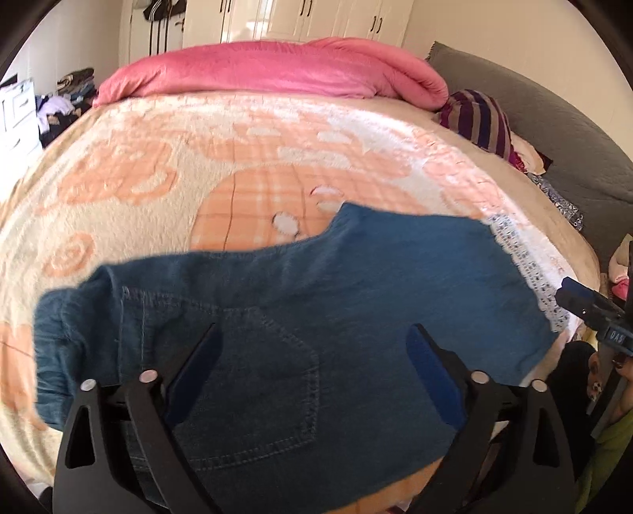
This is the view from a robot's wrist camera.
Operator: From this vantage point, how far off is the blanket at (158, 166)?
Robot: The distance between the lens and the blanket at (158, 166) is 256 millimeters.
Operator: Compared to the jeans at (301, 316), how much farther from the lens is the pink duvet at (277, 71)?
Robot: In this image, the pink duvet at (277, 71) is behind the jeans at (301, 316) by roughly 443 millimeters.
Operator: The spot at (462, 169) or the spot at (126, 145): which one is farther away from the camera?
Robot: Given the spot at (462, 169) and the spot at (126, 145), the farther one from the lens is the spot at (462, 169).
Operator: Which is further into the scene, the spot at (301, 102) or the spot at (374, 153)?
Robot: Between the spot at (301, 102) and the spot at (374, 153), the greater distance from the camera belongs to the spot at (301, 102).
